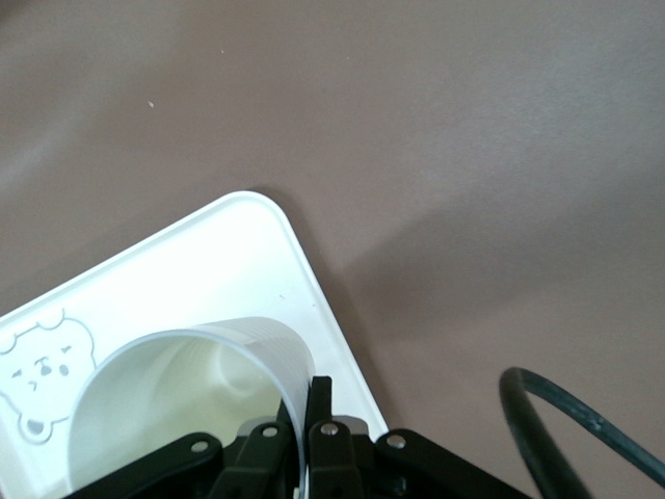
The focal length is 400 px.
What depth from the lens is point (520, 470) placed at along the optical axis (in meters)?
0.27

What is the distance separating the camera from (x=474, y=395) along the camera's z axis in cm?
26.7

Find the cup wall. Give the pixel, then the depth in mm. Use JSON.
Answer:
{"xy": [156, 395], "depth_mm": 171}

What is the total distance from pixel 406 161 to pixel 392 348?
0.13 meters

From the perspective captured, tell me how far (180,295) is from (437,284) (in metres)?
0.18

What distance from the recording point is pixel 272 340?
0.18m

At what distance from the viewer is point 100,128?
29.7 cm

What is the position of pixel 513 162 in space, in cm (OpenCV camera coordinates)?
(11.3, -5.6, 25.3)

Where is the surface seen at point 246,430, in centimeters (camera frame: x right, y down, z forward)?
(-2.7, 5.6, 12.5)

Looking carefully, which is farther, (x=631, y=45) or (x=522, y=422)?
(x=631, y=45)

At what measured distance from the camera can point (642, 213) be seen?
24.3cm

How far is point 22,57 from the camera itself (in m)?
0.30

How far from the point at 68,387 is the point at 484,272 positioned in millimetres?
329

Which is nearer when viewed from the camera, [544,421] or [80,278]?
[544,421]

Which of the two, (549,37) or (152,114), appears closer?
(549,37)

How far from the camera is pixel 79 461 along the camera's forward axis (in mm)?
136

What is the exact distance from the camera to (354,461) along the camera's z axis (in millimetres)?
101

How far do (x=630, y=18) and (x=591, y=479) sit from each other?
0.29 metres
